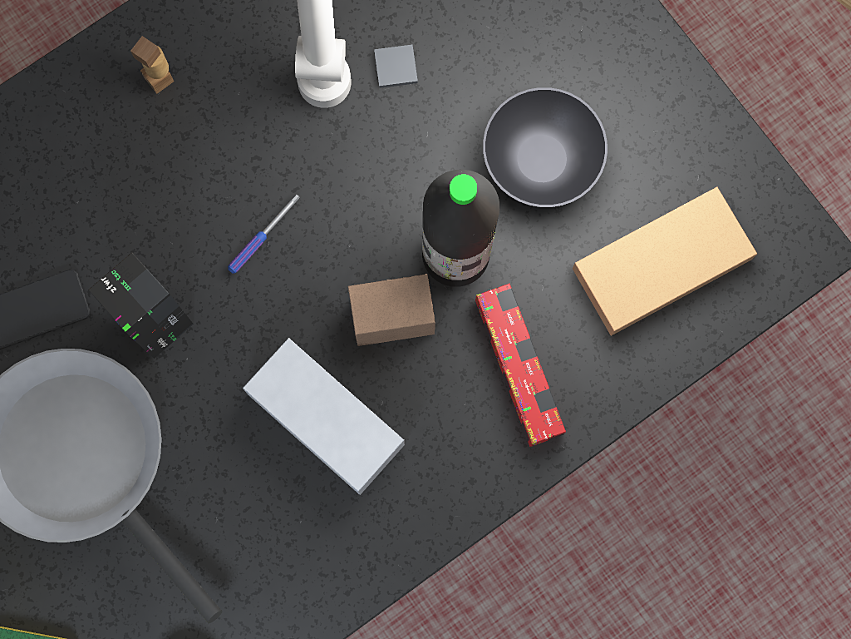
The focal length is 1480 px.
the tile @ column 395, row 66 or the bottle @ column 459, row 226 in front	the bottle
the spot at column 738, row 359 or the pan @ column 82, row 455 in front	the pan @ column 82, row 455
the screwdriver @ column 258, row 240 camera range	1.9 metres
